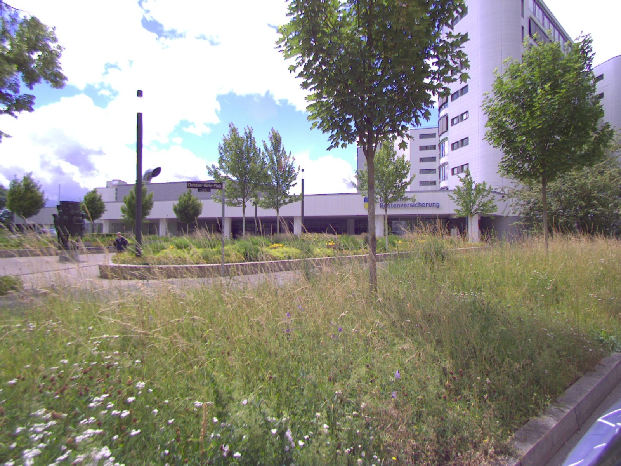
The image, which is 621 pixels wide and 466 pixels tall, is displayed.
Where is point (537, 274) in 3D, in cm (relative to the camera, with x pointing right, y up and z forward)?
(410, -72, 709)

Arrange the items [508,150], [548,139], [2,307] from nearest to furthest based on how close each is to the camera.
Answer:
[2,307] < [548,139] < [508,150]

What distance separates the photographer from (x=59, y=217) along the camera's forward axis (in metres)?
21.5

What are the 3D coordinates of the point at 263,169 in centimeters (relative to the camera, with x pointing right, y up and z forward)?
(-237, 310, 1933)

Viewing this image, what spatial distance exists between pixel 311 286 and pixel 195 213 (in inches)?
1459

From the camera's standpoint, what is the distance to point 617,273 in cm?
786

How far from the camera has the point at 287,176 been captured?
22643 millimetres

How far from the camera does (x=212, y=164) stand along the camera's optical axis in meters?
20.0

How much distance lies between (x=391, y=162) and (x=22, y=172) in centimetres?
2904

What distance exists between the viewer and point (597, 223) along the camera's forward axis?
18.7 meters

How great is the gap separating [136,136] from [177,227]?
45.1m

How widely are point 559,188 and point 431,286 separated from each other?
16872 mm

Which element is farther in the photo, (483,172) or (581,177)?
(483,172)

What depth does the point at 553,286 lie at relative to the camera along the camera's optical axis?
674 cm

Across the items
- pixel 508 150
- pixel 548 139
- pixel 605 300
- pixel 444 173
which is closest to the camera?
pixel 605 300

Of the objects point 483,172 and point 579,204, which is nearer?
point 579,204

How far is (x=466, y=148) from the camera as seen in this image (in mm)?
49848

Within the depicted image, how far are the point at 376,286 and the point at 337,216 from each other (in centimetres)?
4482

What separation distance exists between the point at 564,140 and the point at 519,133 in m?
1.48

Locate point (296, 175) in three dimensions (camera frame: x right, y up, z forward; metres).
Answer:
(-0.87, 3.34, 23.19)

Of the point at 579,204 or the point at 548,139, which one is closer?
the point at 548,139

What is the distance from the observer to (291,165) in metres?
23.2

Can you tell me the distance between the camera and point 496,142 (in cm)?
1276
